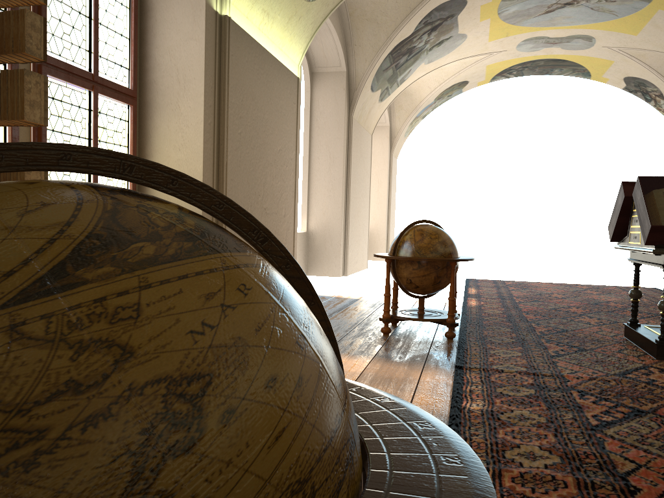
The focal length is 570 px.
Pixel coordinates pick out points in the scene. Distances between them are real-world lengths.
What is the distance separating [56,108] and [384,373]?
4203mm

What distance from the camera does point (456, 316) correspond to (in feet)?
23.8

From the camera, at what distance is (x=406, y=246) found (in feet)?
23.1

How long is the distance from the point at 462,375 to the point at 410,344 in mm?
1452

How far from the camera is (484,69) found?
20.9m

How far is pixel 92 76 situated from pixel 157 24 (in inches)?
53.5

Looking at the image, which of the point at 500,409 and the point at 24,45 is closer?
the point at 24,45

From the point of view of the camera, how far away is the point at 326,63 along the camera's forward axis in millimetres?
14483

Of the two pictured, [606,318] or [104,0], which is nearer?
[104,0]

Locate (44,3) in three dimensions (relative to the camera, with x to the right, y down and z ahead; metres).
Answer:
(-1.55, -1.39, 3.10)

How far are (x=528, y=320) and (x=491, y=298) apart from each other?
99.6 inches

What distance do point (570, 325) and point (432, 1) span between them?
346 inches

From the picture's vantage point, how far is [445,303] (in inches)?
404

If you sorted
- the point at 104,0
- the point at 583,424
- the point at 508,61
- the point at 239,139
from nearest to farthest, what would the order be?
1. the point at 583,424
2. the point at 104,0
3. the point at 239,139
4. the point at 508,61

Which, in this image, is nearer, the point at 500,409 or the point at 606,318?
the point at 500,409

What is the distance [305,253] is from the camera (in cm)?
1494

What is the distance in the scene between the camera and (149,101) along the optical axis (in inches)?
285

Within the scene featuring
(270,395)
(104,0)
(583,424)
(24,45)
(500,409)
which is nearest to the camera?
(270,395)

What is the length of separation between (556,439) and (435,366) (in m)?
2.01

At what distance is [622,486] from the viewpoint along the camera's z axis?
2.98m

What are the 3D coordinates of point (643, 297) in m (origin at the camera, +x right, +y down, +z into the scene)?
(6.46, 0.78, 11.91)

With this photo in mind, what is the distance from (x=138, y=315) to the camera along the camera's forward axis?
59 cm

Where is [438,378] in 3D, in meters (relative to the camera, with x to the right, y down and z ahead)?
(0.95, 1.05, 5.13)
